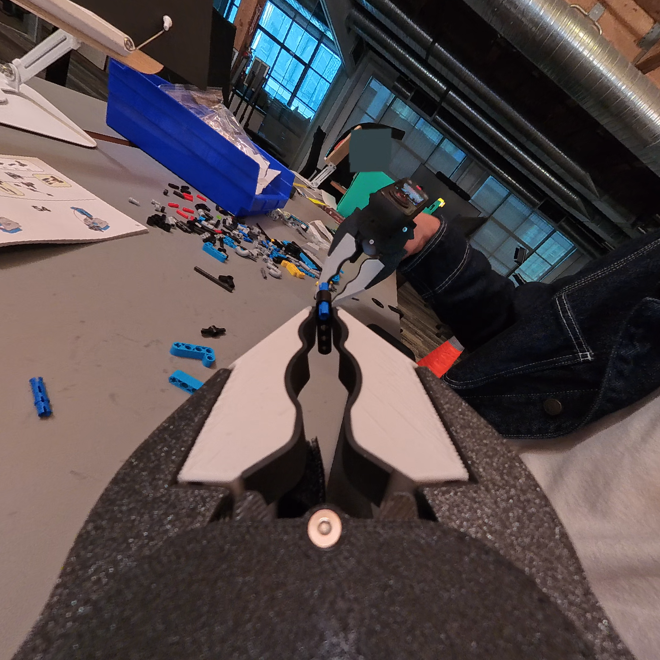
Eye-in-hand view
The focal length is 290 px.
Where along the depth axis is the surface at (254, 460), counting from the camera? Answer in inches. Approx. 2.6 in
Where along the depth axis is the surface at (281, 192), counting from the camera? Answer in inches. Approx. 27.3 in
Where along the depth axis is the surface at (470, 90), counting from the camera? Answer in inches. Approx. 180.3 in
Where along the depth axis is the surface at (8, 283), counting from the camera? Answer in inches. Approx. 7.6 in
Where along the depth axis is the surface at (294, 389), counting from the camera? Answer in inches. Approx. 3.9 in
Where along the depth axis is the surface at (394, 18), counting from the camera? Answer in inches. Approx. 173.6 in
